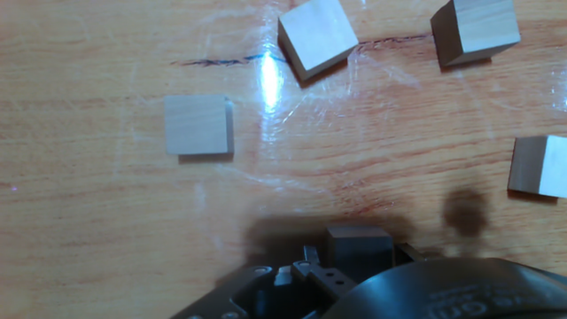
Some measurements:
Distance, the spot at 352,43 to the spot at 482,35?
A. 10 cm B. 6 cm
B.
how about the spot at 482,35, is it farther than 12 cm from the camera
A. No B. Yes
B.
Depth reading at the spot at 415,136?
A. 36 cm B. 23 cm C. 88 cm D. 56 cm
B.
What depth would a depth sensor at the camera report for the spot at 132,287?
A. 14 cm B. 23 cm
B.
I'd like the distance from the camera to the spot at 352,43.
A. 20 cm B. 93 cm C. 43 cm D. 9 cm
A.
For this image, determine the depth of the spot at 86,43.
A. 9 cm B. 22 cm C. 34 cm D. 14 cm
B.
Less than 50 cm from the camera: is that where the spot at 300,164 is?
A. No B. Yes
B.
